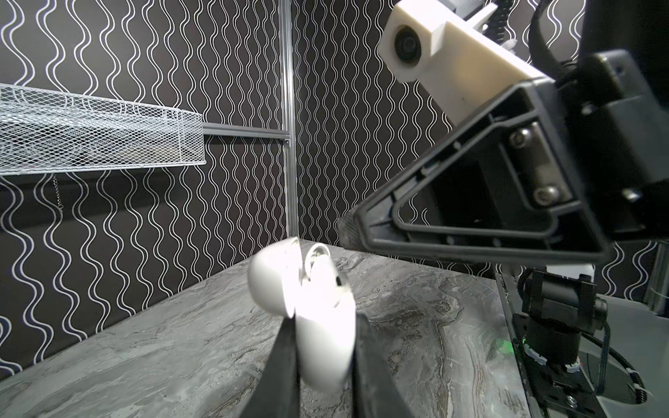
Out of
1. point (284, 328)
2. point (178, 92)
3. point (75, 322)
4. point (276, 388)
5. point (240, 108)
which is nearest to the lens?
point (276, 388)

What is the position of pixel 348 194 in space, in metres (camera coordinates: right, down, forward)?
(0.074, -0.003, 0.880)

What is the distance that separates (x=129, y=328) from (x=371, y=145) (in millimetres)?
759

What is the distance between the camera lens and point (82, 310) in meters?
0.474

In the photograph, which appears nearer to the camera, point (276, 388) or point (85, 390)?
point (276, 388)

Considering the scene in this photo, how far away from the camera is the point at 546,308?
0.345m

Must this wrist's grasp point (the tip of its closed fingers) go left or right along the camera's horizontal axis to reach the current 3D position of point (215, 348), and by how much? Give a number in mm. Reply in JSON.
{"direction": "left", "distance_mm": 204}

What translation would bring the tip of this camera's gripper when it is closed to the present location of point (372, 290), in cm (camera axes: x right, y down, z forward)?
(11.2, 17.6, 50.5)

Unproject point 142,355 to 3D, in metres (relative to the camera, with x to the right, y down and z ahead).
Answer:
(-0.326, 0.263, 0.410)

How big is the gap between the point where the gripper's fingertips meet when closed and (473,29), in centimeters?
15.2

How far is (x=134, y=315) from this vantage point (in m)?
0.524

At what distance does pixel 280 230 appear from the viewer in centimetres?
97.9

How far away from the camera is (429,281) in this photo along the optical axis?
2.083 feet

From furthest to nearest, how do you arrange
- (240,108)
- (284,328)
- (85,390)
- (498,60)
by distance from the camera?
(240,108) → (85,390) → (498,60) → (284,328)

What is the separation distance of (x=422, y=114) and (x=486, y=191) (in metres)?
0.673

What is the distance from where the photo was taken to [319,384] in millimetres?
72

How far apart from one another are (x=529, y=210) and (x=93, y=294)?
2.347 ft

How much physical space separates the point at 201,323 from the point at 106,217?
0.965ft

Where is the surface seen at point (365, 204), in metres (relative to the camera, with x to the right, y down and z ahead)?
(0.014, 0.003, 0.091)

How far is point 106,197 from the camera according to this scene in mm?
500

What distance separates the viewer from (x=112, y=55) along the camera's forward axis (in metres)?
0.491

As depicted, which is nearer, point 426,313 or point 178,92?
point 426,313

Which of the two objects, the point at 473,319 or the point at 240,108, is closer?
the point at 473,319

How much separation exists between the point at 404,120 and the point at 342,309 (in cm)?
73.9

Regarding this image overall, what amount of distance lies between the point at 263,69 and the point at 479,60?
0.871m

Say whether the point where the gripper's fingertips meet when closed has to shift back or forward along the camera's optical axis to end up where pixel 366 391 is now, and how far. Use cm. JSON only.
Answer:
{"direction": "back", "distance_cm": 3.1}

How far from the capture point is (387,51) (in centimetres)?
14.3
